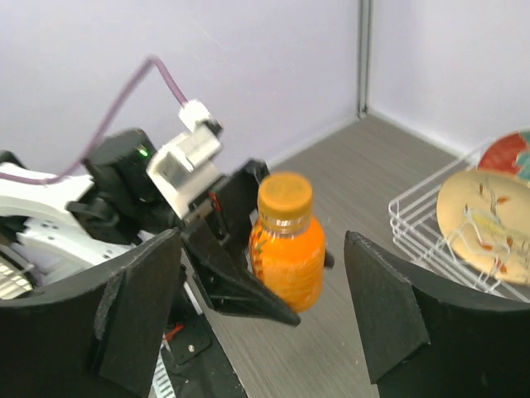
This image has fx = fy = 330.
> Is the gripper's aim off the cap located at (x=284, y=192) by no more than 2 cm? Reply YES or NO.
NO
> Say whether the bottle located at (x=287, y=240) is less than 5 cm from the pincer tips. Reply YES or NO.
NO
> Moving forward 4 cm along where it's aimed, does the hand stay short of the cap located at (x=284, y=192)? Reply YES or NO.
YES
